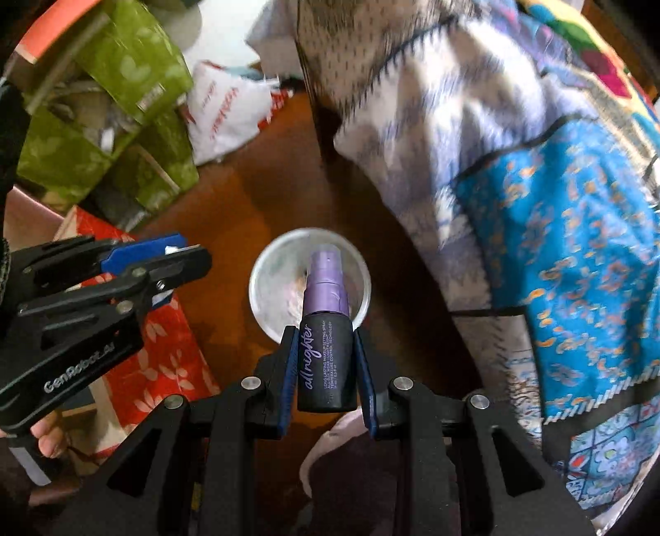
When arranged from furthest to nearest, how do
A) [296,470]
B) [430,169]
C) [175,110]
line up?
[175,110]
[296,470]
[430,169]

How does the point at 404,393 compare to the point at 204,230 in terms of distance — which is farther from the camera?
the point at 204,230

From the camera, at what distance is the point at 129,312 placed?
73mm

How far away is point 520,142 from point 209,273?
2.086 ft

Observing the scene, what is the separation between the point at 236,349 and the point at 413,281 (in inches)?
16.70

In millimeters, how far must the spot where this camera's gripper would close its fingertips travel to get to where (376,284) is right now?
422

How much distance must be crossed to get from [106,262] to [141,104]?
404 mm

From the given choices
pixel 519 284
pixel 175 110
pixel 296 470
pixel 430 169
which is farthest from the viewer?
pixel 175 110

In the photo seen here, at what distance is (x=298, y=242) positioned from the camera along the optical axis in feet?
1.302

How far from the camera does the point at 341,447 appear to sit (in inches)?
14.21

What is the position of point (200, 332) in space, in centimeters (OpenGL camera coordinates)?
(-29.7, -14.5, -56.1)

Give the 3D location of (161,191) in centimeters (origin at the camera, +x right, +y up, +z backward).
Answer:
(-45.2, 23.1, -58.7)

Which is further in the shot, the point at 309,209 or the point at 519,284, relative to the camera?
the point at 309,209

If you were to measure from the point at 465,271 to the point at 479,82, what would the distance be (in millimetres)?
157

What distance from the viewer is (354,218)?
1.884 ft

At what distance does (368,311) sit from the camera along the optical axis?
0.525 metres

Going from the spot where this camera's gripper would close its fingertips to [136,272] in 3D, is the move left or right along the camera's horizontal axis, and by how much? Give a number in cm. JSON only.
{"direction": "left", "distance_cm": 8.6}

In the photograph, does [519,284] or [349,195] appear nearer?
[519,284]

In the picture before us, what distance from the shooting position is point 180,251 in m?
0.122

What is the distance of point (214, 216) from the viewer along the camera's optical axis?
623mm

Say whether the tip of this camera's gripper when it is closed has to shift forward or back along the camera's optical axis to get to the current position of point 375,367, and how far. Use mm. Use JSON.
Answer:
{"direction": "back", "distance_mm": 41}

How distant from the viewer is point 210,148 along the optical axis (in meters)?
0.618

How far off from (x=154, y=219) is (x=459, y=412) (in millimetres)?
839

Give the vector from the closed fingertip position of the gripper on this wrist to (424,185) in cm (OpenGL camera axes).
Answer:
(8.1, 10.7, -5.7)

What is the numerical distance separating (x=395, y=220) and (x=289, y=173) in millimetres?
293

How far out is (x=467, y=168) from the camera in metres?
0.158

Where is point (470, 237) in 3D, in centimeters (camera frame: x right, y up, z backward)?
(12.0, 2.9, -18.1)
